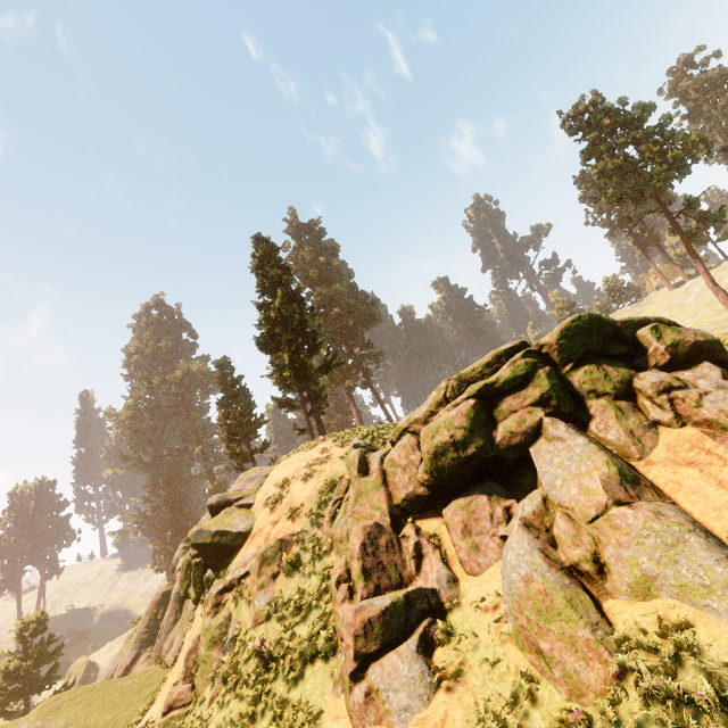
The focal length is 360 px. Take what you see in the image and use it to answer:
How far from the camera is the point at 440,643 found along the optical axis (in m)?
7.43

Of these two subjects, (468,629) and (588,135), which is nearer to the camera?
(468,629)

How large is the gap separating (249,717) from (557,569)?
8341 mm

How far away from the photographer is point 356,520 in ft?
38.8

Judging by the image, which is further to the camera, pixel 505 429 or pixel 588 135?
pixel 588 135

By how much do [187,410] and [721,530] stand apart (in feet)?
247

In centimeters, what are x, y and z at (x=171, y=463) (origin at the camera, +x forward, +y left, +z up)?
(6969, 3691, -1906)

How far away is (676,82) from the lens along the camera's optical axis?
58969 mm

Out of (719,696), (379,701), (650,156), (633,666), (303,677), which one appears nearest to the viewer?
(719,696)

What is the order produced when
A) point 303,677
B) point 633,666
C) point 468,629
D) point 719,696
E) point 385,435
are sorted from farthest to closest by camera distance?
point 385,435
point 303,677
point 468,629
point 633,666
point 719,696

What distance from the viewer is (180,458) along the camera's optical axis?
5972 centimetres

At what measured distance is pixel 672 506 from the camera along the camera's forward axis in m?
6.34

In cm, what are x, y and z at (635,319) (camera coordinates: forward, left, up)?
(1023, -762, 126)

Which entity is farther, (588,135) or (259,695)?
(588,135)

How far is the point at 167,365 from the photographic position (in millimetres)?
78250

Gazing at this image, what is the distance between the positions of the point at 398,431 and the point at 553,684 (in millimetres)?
7764

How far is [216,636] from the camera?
12.1m

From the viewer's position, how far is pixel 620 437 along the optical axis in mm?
8430

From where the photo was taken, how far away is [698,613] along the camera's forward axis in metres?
4.77

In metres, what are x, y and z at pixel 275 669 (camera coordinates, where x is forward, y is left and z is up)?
(9.62, 2.33, -8.08)

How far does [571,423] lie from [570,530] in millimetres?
3331

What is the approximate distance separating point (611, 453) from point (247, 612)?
39.5 ft

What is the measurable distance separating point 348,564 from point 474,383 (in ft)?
20.3
